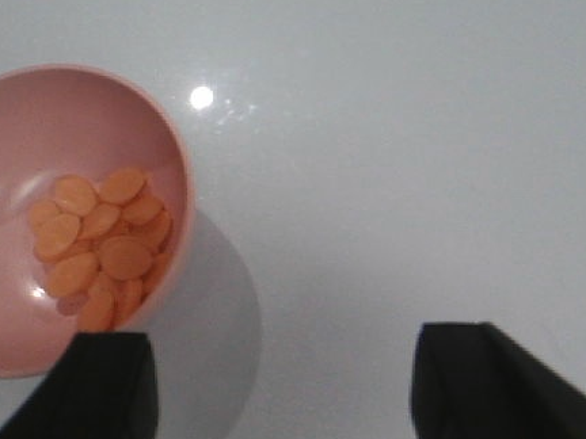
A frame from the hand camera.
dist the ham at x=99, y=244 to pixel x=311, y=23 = 16.6 cm
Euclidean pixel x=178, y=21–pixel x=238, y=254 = 14.5 cm
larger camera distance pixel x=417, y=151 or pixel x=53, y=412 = Pixel x=417, y=151
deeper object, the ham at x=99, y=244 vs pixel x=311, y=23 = Pixel x=311, y=23
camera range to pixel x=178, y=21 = 37.4 cm
